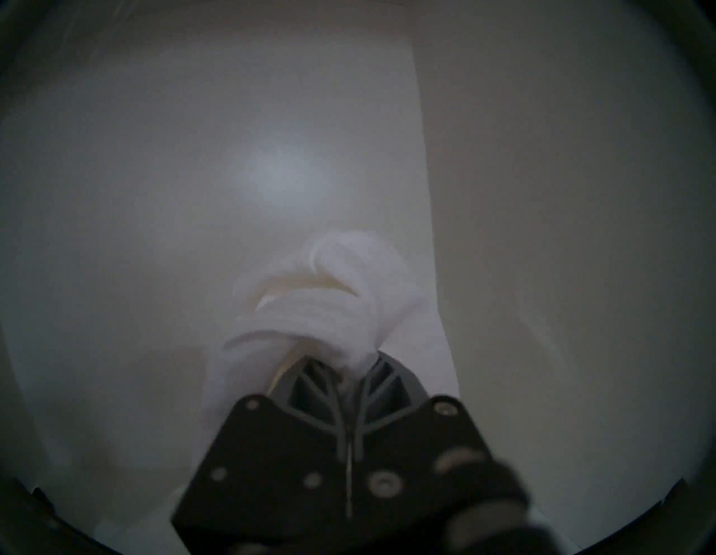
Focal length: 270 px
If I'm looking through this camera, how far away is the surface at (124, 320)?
17.2 inches.
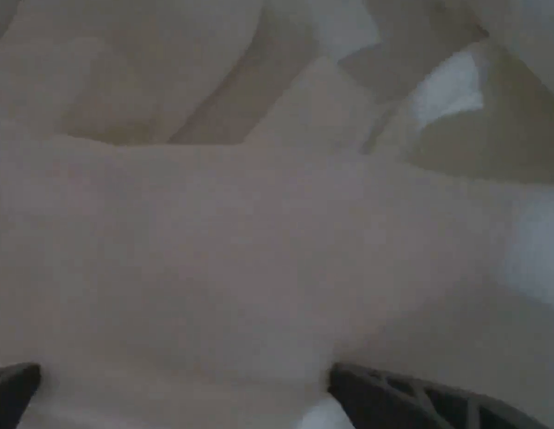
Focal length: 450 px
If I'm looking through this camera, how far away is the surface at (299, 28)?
10.0 inches.
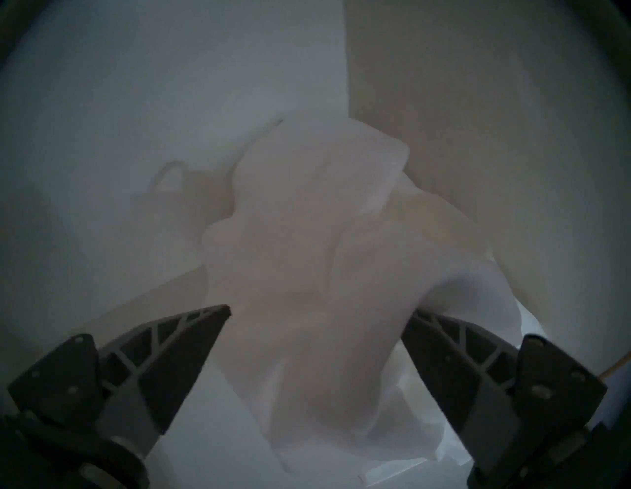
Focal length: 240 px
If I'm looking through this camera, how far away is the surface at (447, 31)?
7.7 inches.
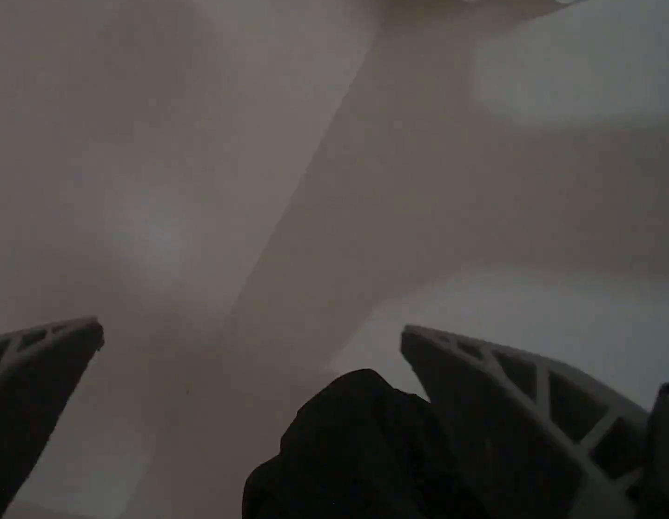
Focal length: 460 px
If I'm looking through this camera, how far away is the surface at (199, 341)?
18.2 inches.
